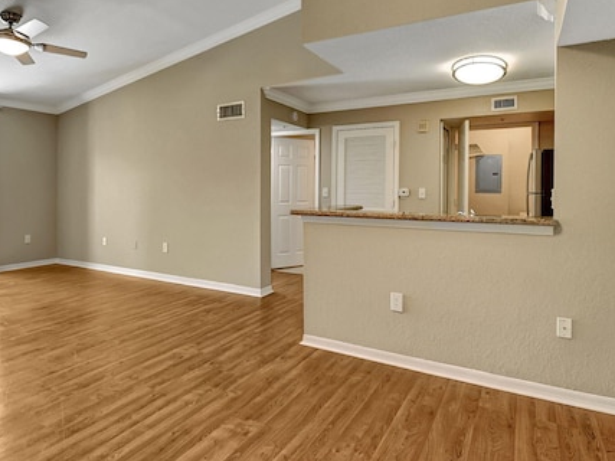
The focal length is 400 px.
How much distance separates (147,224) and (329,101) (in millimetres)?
3132

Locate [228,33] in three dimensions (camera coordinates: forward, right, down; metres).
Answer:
(4.70, -0.98, -2.41)

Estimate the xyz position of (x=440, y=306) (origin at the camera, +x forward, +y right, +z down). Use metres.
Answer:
(2.97, 0.92, 0.53)

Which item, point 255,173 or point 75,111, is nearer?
point 255,173

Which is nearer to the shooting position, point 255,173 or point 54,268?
point 255,173

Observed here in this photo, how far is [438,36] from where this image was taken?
9.91 feet

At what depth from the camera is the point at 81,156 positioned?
6.37m

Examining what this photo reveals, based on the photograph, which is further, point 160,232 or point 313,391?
point 160,232

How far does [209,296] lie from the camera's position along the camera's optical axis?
4.89m

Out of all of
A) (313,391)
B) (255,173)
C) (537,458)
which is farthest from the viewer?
(255,173)

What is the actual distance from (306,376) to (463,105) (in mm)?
3716

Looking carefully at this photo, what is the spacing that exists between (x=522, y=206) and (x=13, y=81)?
818cm

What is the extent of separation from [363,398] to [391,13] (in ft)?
8.51

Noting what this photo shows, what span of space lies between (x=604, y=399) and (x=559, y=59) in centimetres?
205

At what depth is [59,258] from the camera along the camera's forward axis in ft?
22.4

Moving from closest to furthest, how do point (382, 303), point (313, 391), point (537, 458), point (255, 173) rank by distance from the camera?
1. point (537, 458)
2. point (313, 391)
3. point (382, 303)
4. point (255, 173)

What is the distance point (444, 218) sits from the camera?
288 cm

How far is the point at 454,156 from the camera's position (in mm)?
5411

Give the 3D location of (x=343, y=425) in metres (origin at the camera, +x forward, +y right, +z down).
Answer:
(2.29, 0.18, 1.06)

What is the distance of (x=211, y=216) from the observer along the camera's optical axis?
5156 millimetres

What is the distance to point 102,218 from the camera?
618 cm

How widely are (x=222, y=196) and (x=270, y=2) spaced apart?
7.61 feet

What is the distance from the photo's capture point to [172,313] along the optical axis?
415cm
